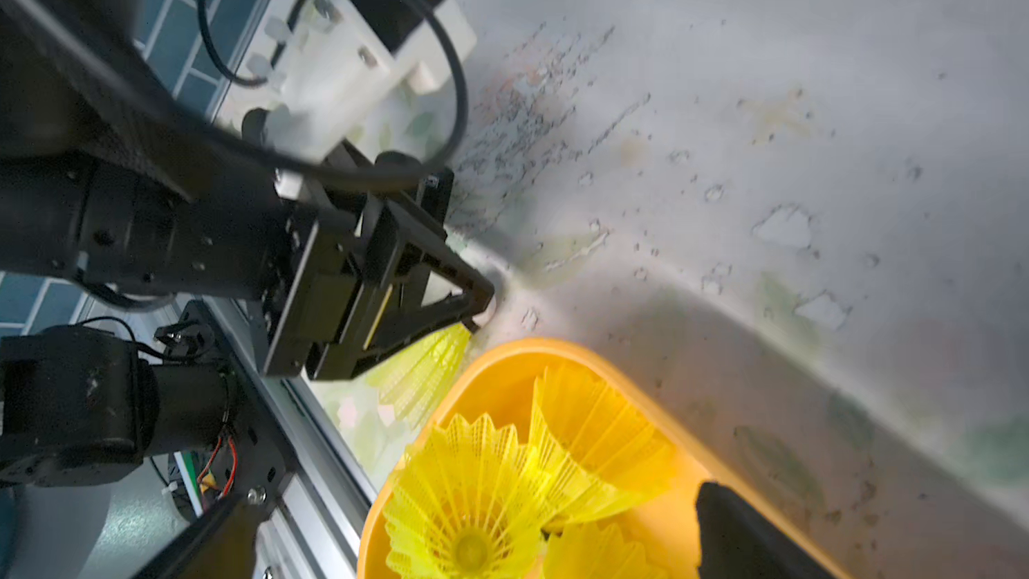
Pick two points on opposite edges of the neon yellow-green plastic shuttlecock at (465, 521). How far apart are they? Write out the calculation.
Physical size ~ 6.5 cm
Edges: (391, 499), (540, 544)
Apparent size = sqrt((540 - 391)**2 + (544 - 499)**2) = 156 px
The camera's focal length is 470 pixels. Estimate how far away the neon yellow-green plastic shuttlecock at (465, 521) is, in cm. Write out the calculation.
Depth = focal length * physical size / apparent size = 470 * 6.5 / 156 = 19.6 cm
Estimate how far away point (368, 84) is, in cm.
16.4
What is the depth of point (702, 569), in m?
0.092
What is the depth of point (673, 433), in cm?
15.4
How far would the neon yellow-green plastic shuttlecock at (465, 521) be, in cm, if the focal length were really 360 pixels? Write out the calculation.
Depth = focal length * physical size / apparent size = 360 * 6.5 / 156 = 15.0 cm
